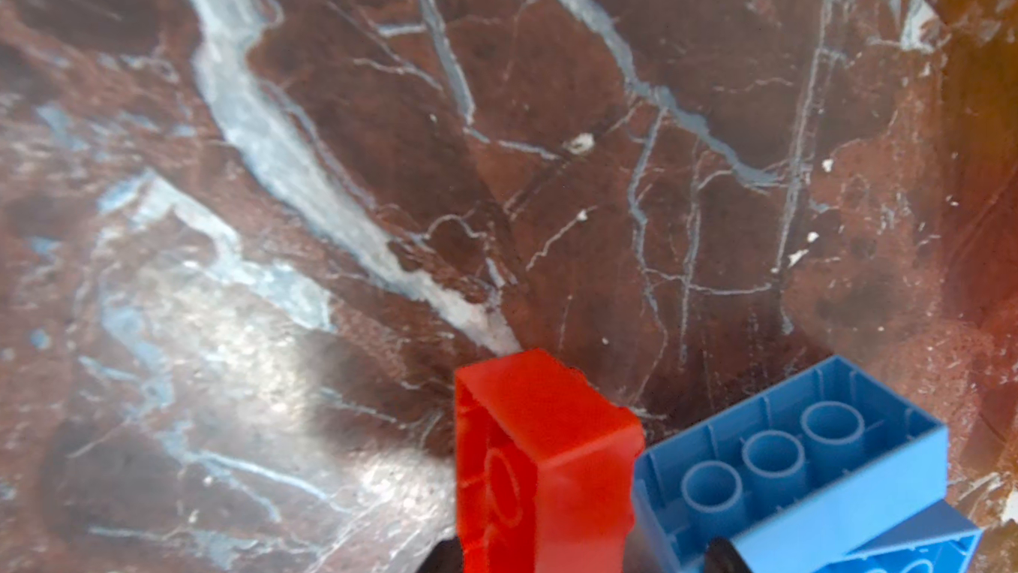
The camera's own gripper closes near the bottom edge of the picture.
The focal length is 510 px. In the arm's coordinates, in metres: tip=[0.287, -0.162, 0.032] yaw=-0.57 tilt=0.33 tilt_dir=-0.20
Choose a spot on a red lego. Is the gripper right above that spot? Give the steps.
Red lego: at (548, 447)
Going straight down, the gripper lands at: (574, 570)
Error right in the picture ≈ -0.006 m
Error up in the picture ≈ 0.031 m
Picture right, in the arm's axes = (cos(yaw), sin(yaw)) = (cos(-0.57), sin(-0.57)) = (0.842, -0.540)
Picture up, in the arm's axes = (-sin(yaw), cos(yaw)) = (0.540, 0.842)
Move = error right × picture right + error up × picture up = -0.006 × (0.842, -0.540) + 0.031 × (0.540, 0.842) = (0.012, 0.029) m
Goal = tip + move = (0.287, -0.162) + (0.012, 0.029) = (0.299, -0.133) m
Length of the move = √(0.012² + 0.029²) = 0.031 m
Lined up (within 0.02 m)? 0.031 ≥ 0.02, so no
